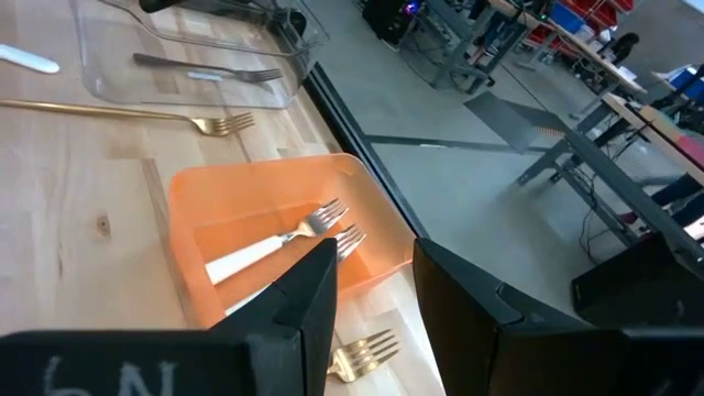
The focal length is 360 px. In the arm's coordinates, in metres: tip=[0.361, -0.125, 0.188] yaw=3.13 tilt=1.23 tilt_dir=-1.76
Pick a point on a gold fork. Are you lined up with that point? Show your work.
Gold fork: at (144, 112)
Going straight down, the gripper lands: below the image
Gap right in the image ≈ -0.156 m
Gap up in the image ≈ 0.248 m
Image right, in the arm's axes = (cos(yaw), sin(yaw)) = (cos(3.13), sin(3.13)) = (-1.000, 0.012)
Image up, in the arm's axes = (-sin(yaw), cos(yaw)) = (-0.012, -1.000)
Move = gap right * image right + gap up * image up = -0.156 * (-1.000, 0.012) + 0.248 * (-0.012, -1.000) = (0.153, -0.250) m
New position = tip + move = (0.361, -0.125) + (0.153, -0.250) = (0.514, -0.375) m
Length of the move = sqrt(0.153^2 + (-0.250)^2) = 0.293 m
Lined up (within 0.02 m)? 0.293 >= 0.02, so no
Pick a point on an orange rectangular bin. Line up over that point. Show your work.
Orange rectangular bin: at (275, 188)
Going straight down, the gripper lands: below the image
Gap right in the image ≈ -0.014 m
Gap up in the image ≈ 0.187 m
Image right, in the arm's axes = (cos(yaw), sin(yaw)) = (cos(3.13), sin(3.13)) = (-1.000, 0.012)
Image up, in the arm's axes = (-sin(yaw), cos(yaw)) = (-0.012, -1.000)
Move = gap right * image right + gap up * image up = -0.014 * (-1.000, 0.012) + 0.187 * (-0.012, -1.000) = (0.012, -0.187) m
New position = tip + move = (0.361, -0.125) + (0.012, -0.187) = (0.373, -0.312) m
Length of the move = sqrt(0.012^2 + (-0.187)^2) = 0.187 m
Lined up before moving (within 0.02 m)? 0.187 >= 0.02, so no
